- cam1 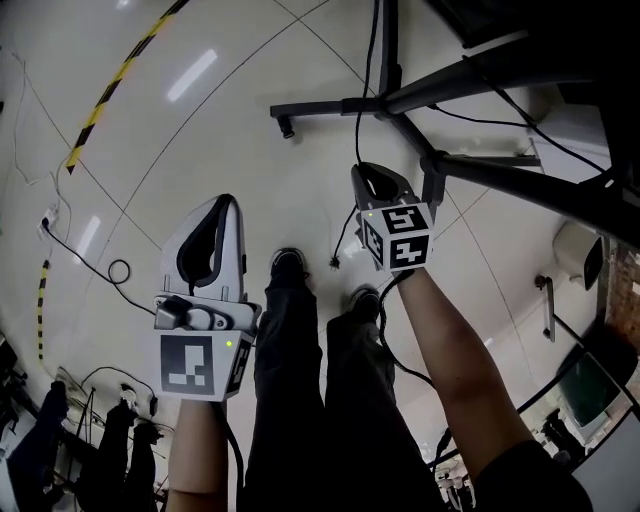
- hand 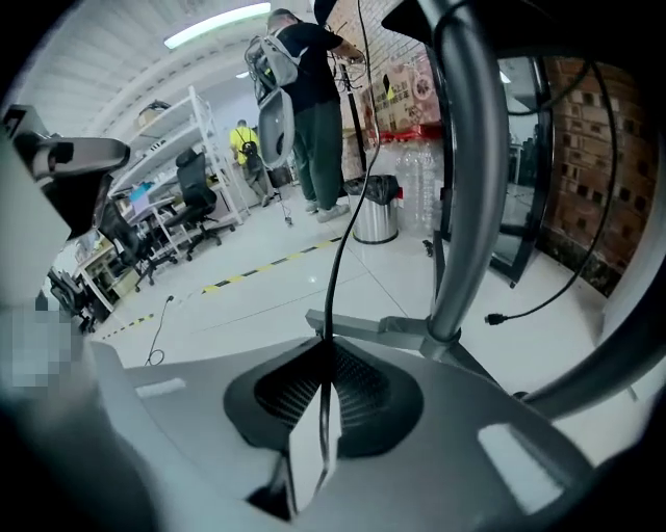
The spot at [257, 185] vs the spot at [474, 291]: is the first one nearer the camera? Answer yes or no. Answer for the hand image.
No
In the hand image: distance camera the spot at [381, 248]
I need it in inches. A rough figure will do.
27 in, roughly.
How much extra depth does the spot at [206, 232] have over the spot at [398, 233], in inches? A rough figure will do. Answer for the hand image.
The spot at [206, 232] sits 28 in further back.
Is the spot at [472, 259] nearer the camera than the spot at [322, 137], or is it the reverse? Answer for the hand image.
Looks like the spot at [472, 259].
